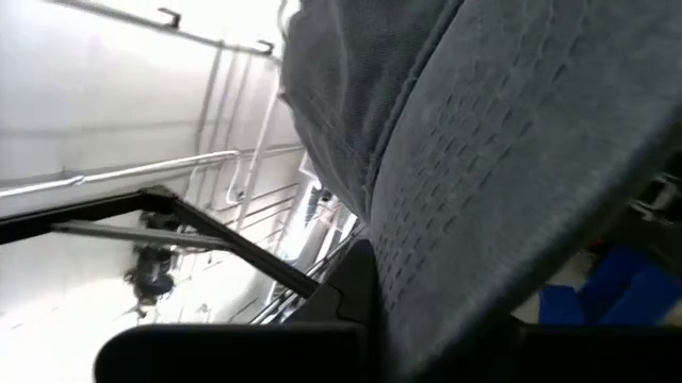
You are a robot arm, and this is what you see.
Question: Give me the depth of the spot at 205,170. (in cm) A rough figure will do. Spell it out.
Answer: two hundred ninety-three centimetres

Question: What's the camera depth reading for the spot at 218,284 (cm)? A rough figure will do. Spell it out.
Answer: three hundred sixty-six centimetres

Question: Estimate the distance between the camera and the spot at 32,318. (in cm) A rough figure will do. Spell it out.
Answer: two hundred eleven centimetres

